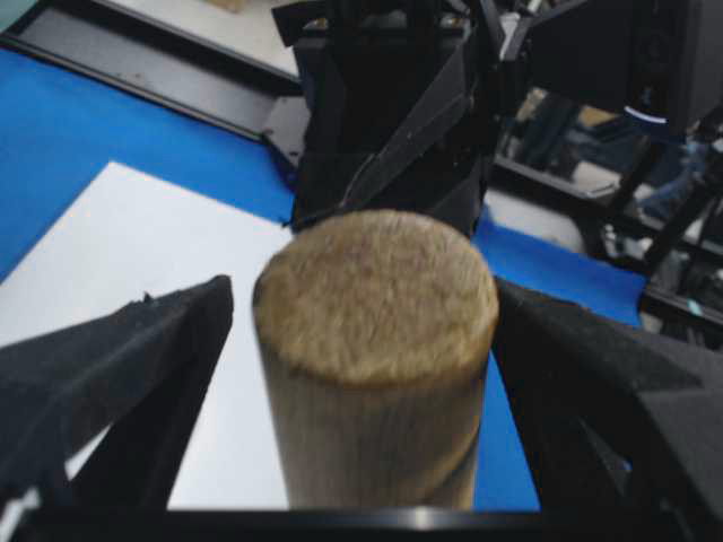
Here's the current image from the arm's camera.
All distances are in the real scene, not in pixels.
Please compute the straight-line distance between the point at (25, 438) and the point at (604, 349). 8.3 centimeters
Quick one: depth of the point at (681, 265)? 82.3 centimeters
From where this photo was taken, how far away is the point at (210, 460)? 41.1 centimeters
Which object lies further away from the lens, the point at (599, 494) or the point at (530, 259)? The point at (530, 259)
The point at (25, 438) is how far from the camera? 9.1 centimeters
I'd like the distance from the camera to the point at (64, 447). 9.3 centimeters
